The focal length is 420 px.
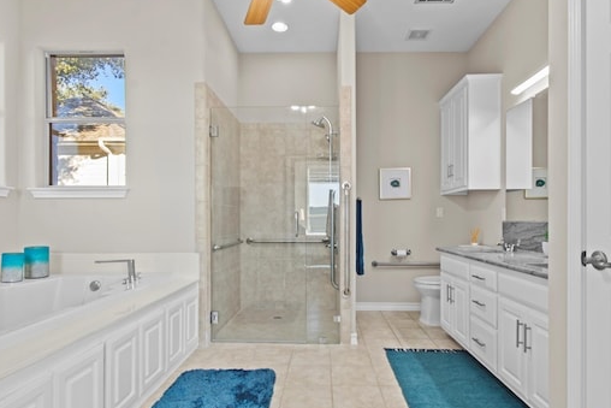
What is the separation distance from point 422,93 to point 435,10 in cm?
106

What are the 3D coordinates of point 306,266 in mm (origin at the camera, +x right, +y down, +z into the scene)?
(7, 532, 3598)

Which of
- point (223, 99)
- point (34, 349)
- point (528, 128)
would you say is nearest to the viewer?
point (34, 349)

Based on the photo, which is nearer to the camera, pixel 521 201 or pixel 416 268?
pixel 521 201

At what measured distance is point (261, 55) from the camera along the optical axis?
4.70 m

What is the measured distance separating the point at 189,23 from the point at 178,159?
105cm

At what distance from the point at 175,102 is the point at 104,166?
2.45 ft

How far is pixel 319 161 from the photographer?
11.7 ft

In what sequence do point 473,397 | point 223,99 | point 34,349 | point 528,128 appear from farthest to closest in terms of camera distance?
point 223,99
point 528,128
point 473,397
point 34,349

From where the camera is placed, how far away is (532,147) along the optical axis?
3.15 metres

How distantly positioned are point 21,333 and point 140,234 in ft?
5.30

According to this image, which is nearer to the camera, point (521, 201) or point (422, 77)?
point (521, 201)

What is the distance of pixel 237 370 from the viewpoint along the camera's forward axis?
111 inches

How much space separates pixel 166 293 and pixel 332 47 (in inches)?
122

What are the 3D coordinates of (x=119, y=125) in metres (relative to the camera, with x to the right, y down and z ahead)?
(-1.45, -0.61, 3.32)

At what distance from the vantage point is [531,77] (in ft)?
9.93

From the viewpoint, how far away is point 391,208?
456cm

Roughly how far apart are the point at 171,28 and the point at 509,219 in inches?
122

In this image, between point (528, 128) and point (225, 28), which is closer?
point (528, 128)

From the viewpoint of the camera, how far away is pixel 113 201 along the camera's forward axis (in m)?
3.24

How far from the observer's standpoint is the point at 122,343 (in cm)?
211

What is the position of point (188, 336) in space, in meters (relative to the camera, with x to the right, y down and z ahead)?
(-0.85, 0.96, 3.09)

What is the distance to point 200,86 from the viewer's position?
3252mm
